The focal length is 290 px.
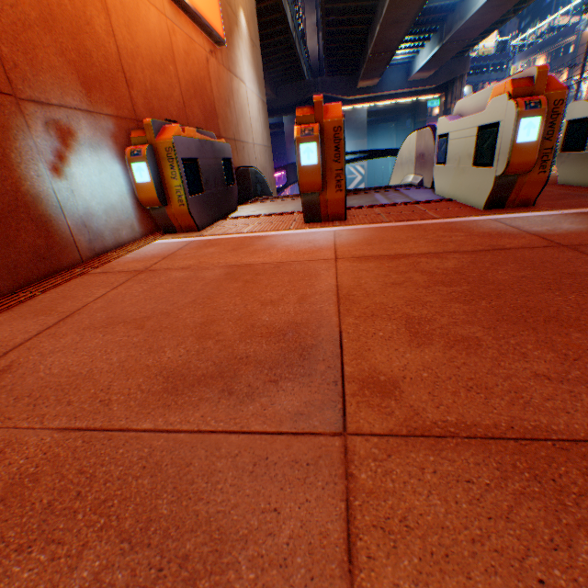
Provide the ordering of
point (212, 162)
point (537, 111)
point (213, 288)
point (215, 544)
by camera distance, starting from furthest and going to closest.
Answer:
1. point (212, 162)
2. point (537, 111)
3. point (213, 288)
4. point (215, 544)

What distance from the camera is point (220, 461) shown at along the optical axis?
0.74 meters

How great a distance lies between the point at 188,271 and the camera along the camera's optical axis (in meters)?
2.22

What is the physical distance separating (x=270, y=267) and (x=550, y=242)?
1.95 metres

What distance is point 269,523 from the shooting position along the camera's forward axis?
1.98 feet

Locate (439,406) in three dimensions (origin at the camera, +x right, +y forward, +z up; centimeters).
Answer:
(41, 83, -32)

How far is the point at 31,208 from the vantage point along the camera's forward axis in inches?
89.4

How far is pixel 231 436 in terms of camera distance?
0.81 m

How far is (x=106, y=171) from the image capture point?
3037 mm

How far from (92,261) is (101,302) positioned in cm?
124

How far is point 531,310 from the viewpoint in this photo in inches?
49.1

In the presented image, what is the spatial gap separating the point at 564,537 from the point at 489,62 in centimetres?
7987

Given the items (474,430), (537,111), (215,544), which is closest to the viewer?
(215,544)

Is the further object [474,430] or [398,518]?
[474,430]

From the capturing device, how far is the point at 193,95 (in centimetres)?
508

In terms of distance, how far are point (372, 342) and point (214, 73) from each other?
712 cm

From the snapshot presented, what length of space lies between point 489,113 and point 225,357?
353 centimetres

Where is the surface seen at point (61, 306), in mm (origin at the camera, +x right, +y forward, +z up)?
(-1445, 1824, -77)

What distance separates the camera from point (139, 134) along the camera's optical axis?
3143mm

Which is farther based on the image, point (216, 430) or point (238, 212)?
point (238, 212)

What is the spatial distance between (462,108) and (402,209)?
1762 mm

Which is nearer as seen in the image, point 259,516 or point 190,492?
point 259,516

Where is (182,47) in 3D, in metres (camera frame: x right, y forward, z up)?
(-1.81, 4.76, 4.00)
